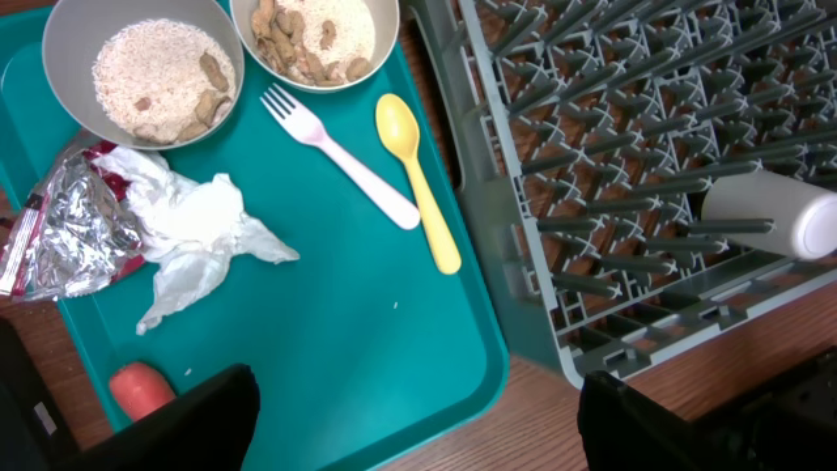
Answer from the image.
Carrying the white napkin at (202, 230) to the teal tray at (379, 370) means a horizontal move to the right in the frame.
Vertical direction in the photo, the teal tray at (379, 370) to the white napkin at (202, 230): up.
